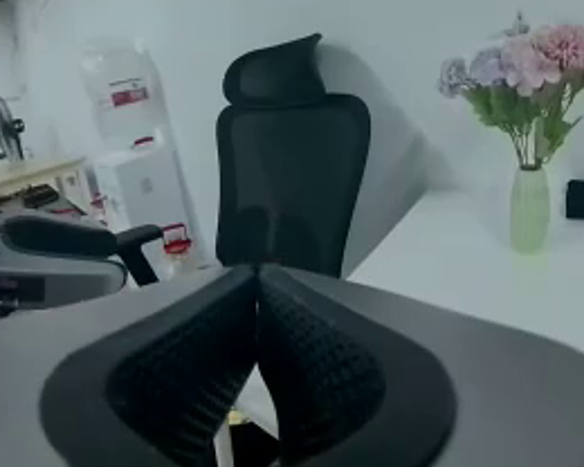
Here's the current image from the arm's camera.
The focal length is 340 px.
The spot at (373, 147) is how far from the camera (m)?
Close to 0.787 metres.
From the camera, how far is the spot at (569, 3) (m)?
Roughly 0.400 metres from the viewpoint.
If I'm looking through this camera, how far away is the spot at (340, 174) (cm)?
The depth is 71.0 centimetres.
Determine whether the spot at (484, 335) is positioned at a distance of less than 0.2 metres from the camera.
yes
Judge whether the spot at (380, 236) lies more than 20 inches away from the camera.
yes
